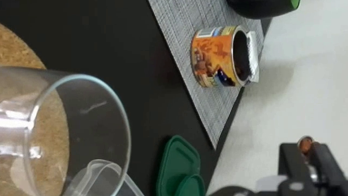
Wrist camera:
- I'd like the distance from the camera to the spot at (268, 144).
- Roughly 61.3 cm from the viewpoint.
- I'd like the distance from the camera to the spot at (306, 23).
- Roughly 82.4 cm from the viewpoint.
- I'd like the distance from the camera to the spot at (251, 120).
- Roughly 66.8 cm from the viewpoint.
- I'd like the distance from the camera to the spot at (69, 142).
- Roughly 26.6 cm from the viewpoint.
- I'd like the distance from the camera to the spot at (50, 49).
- Roughly 34.0 cm from the viewpoint.
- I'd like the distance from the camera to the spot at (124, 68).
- Roughly 42.3 cm from the viewpoint.
